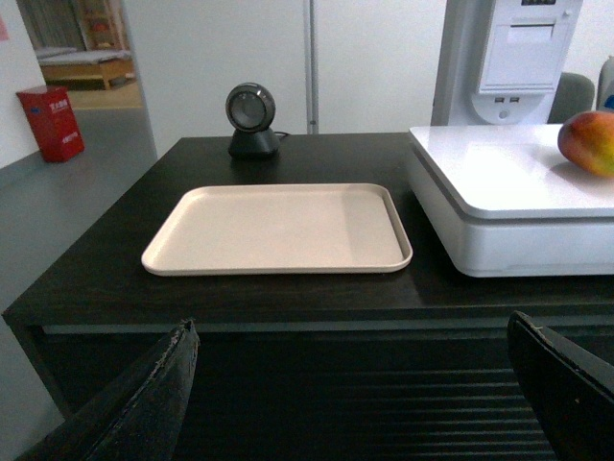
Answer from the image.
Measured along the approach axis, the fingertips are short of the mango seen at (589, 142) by 30.5 centimeters.
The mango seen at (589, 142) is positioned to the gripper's right.
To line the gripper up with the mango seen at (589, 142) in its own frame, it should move 26.8 centimeters right and 4.2 centimeters down.
